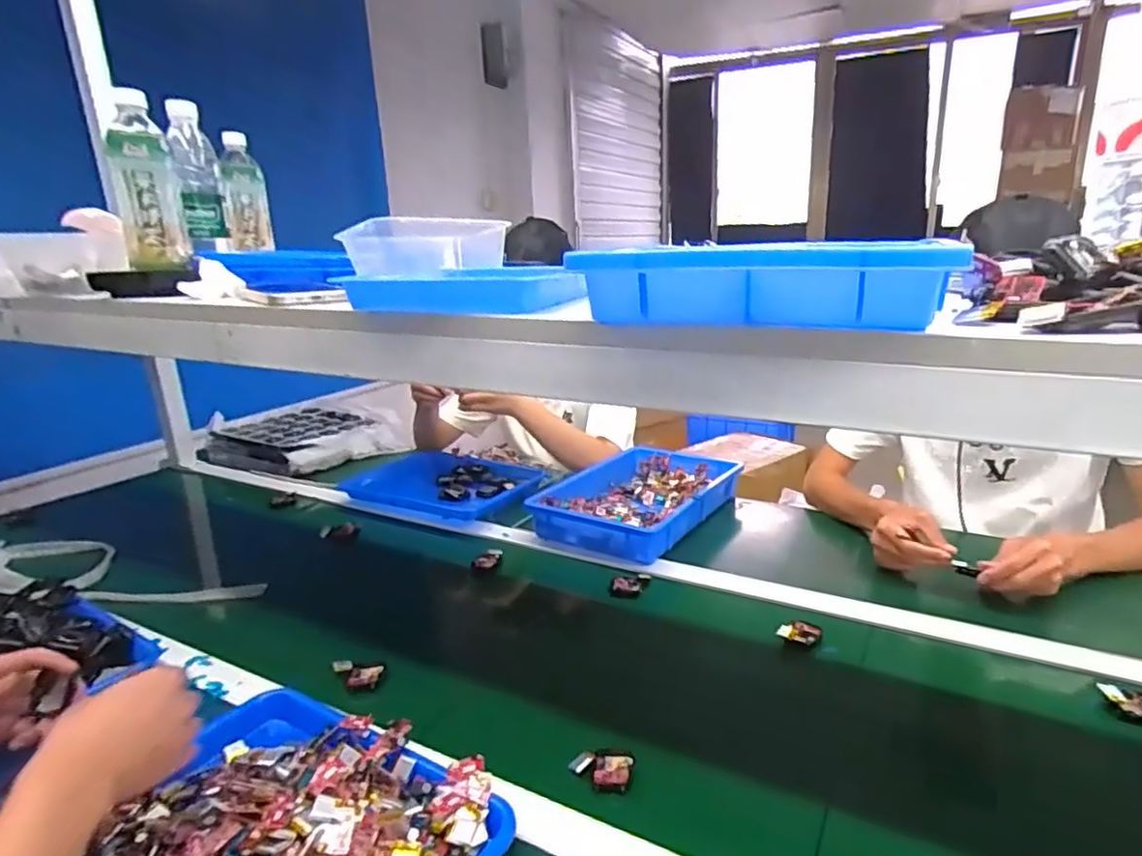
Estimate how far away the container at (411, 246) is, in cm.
70.5
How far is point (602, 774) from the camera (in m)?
0.59
